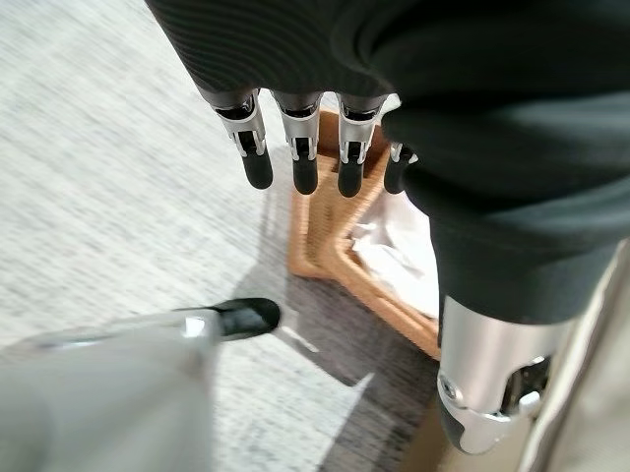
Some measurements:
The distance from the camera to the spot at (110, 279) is 19.5 in.
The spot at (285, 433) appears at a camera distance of 20.4 in.
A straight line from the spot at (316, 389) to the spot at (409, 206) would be 14.1 in long.
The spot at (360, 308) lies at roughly 23.0 in from the camera.
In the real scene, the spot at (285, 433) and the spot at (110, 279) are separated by 15.2 in, point to point.
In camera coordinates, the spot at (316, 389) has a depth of 21.3 in.
